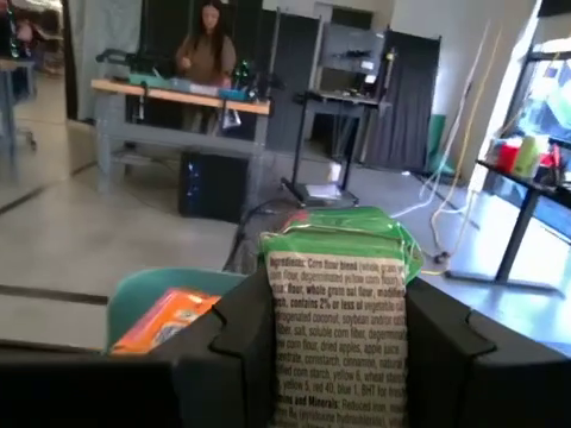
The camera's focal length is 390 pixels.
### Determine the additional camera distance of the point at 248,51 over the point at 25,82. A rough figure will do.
0.8 meters

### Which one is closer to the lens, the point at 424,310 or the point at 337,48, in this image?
the point at 424,310

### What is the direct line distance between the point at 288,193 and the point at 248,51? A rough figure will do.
1.8 meters

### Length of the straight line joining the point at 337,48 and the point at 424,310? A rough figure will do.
3.2 meters

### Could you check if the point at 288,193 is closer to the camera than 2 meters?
no

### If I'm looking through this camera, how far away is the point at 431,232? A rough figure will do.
3.2 meters

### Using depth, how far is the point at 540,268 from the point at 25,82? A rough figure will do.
4.6 meters

